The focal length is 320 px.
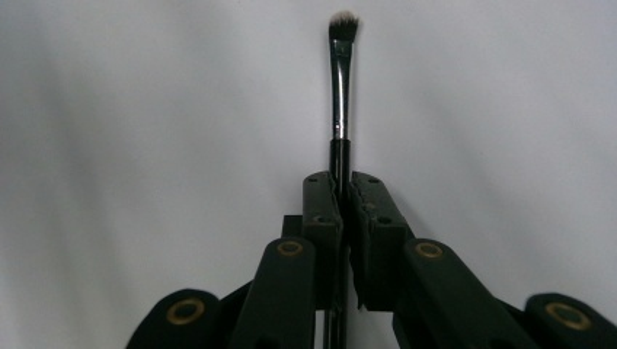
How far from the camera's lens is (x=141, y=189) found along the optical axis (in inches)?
4.84

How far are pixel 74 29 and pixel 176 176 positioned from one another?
88 mm

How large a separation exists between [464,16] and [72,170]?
172mm

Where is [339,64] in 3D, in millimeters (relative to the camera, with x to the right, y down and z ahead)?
(13, -44, 126)

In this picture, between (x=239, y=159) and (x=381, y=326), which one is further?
(x=239, y=159)

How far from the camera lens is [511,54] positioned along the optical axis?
0.405 feet

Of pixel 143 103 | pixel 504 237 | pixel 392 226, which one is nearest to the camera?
pixel 392 226

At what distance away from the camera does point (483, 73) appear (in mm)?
123

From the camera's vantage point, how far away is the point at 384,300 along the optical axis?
0.243ft

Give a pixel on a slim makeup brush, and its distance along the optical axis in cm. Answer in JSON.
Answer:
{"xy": [338, 109], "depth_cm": 12.2}

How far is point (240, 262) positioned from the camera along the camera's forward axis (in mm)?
114

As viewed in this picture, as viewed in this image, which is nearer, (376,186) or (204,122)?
(376,186)

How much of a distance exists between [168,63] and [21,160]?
0.07 metres

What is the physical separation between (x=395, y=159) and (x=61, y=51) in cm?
15.2

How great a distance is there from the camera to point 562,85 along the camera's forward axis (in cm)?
11.9

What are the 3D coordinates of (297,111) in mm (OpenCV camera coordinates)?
(-4, -25, 125)

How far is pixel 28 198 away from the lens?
126 millimetres

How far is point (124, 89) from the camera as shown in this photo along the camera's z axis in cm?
13.3
